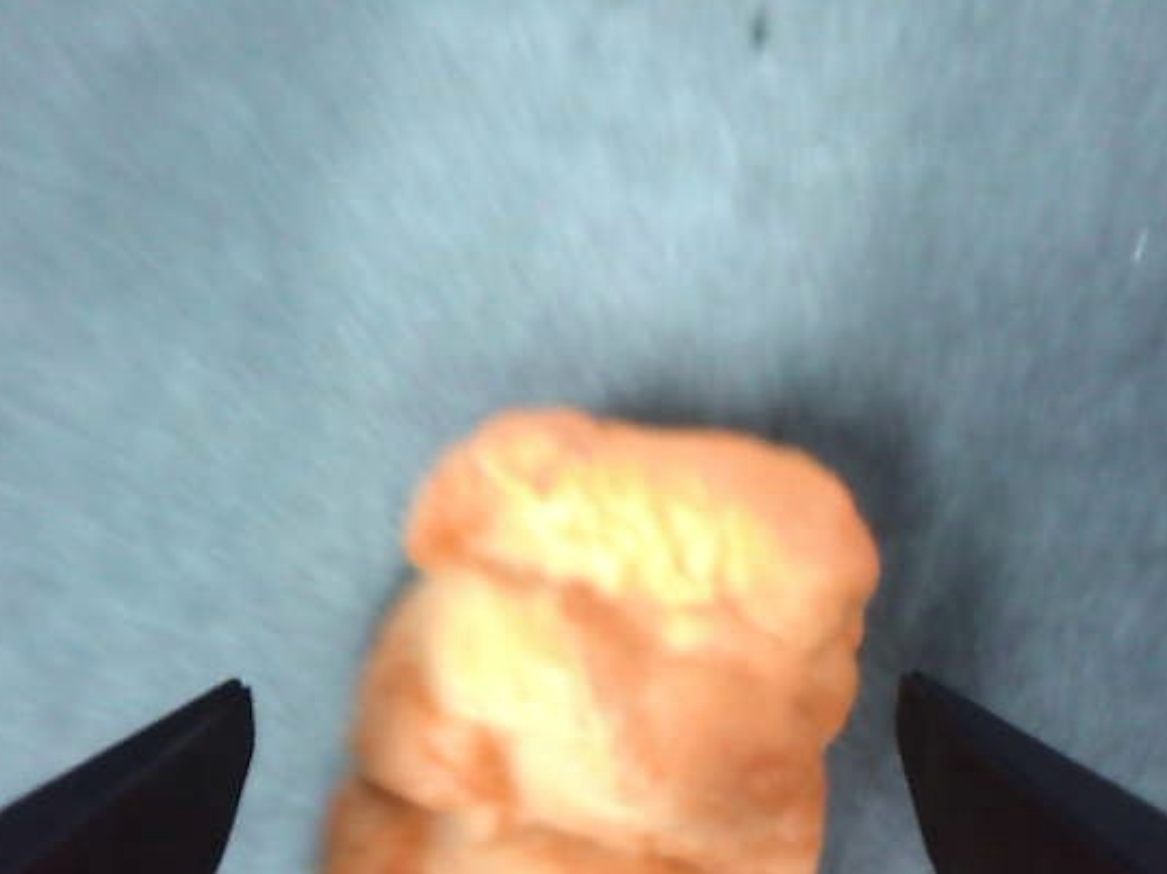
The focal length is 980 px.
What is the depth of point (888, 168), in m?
0.148
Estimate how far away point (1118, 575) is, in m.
0.135
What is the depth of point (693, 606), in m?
0.108
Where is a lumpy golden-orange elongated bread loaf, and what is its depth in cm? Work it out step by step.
Pixel: (612, 716)
Endpoints: (361, 683), (826, 780)
Span in the image = sqrt((826 - 361)^2 + (780 - 683)^2) = 475 px
True span: about 5.5 cm
Distance = focal length * true span / span in the image = 980 * 5.5 / 475 = 11.3 cm
